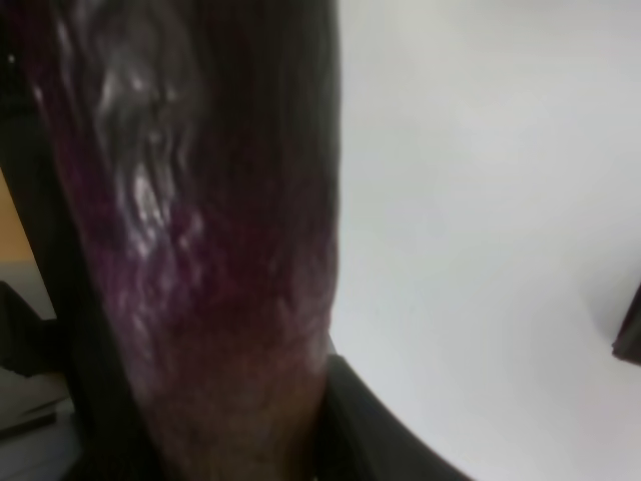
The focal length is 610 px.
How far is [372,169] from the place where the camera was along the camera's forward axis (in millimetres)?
344

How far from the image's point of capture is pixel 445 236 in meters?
0.327

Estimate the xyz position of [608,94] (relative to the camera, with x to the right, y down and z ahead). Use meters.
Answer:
(0.128, -0.072, 0.283)

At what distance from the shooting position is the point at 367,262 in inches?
13.79

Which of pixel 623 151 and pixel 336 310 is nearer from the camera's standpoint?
pixel 623 151

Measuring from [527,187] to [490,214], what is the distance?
0.022 meters

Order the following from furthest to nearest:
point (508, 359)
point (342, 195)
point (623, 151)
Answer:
point (342, 195)
point (508, 359)
point (623, 151)

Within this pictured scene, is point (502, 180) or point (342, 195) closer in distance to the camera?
point (502, 180)

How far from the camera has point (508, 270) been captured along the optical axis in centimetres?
31.1

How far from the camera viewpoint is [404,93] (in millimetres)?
331

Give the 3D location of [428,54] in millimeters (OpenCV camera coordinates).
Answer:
(53, -104, 322)

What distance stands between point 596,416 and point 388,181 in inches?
6.18

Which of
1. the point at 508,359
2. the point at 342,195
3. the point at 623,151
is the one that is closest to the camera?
the point at 623,151

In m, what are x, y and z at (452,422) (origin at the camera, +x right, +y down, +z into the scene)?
(0.068, 0.091, 0.333)

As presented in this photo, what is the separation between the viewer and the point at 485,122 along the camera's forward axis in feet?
1.021

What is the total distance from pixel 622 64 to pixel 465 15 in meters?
0.079

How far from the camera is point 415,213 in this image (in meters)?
0.334

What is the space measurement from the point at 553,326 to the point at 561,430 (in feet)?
0.170

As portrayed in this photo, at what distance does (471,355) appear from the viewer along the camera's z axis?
325 millimetres

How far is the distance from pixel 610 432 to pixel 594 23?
0.190m

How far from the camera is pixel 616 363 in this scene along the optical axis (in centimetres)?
29.0

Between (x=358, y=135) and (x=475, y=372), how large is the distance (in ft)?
0.472
